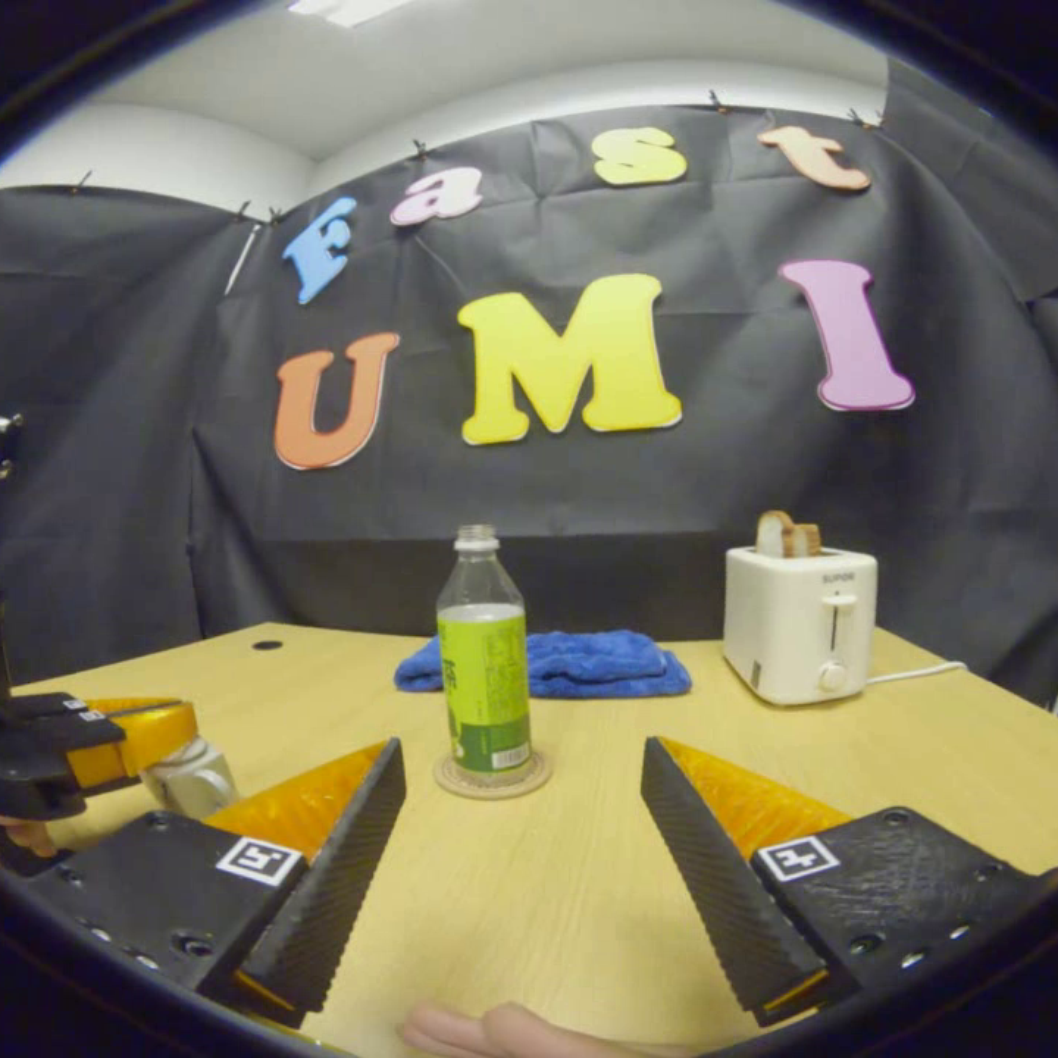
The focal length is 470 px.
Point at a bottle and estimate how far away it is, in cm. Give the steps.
Location: (479, 604)
Endpoints: (441, 653), (524, 649)
Apparent span = sqrt((524 - 441)^2 + (653 - 649)^2) = 83 px
Real span: about 5.8 cm
Depth = focal length * real span / apparent span = 470 * 5.8 / 83 = 32.8 cm
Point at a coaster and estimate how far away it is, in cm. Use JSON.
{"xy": [466, 783], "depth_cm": 32.1}
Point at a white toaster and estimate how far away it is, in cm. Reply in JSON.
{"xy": [798, 600], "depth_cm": 38.3}
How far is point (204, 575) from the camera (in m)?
1.042
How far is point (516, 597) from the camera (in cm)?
33.2
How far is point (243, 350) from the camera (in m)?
1.070
